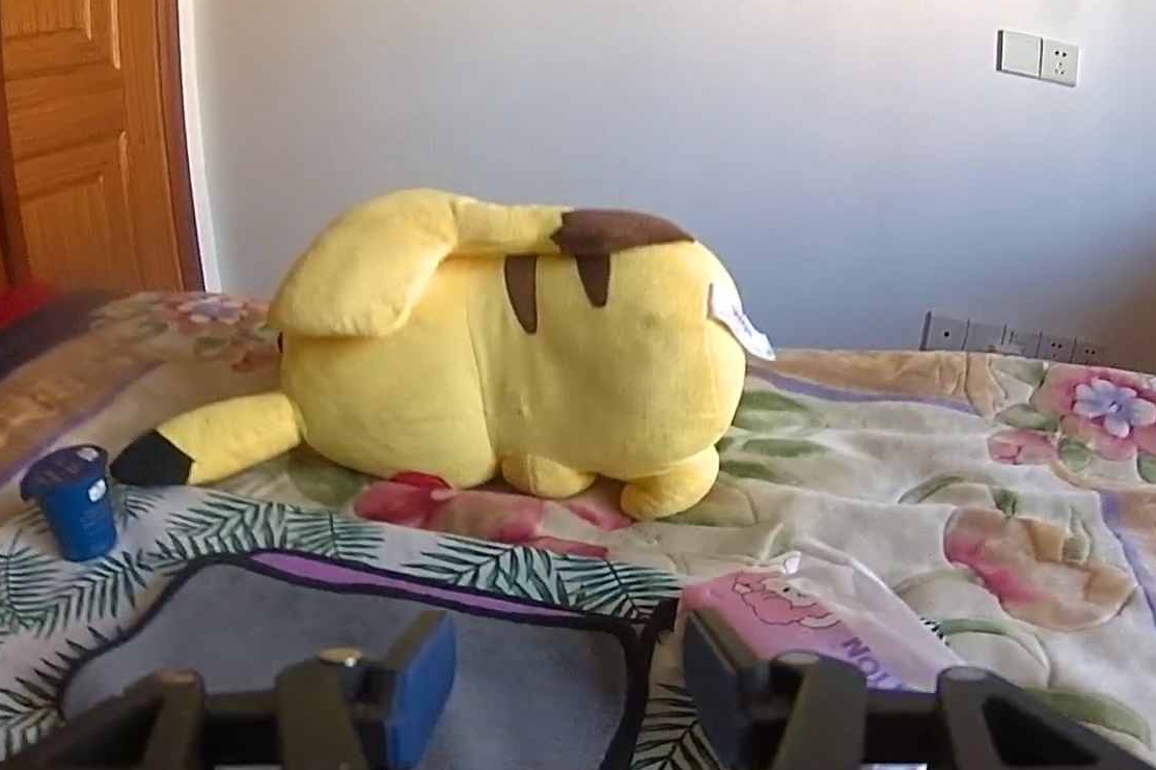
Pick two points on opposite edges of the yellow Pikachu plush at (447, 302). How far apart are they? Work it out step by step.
Physical span ~ 22.1 cm
Opposite edges: (436, 475), (455, 195)
Apparent span = sqrt((455 - 436)**2 + (475 - 195)**2) = 281 px
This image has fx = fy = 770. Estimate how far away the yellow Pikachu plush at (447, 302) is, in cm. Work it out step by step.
Depth = focal length * physical span / apparent span = 770 * 22.1 / 281 = 60.6 cm
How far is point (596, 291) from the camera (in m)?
0.553
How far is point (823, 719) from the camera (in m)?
0.078
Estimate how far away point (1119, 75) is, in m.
1.089
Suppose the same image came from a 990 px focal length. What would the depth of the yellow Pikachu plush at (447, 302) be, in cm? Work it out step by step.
Depth = focal length * physical span / apparent span = 990 * 22.1 / 281 = 77.9 cm
